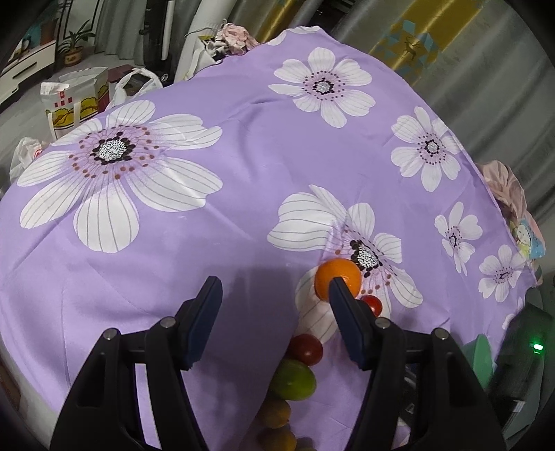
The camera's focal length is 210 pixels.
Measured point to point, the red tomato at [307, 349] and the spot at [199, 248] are 5 in apart.
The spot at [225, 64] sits 15 in from the camera.
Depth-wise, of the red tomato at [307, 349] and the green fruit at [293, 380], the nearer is the green fruit.
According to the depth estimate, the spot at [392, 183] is 17 in from the camera.
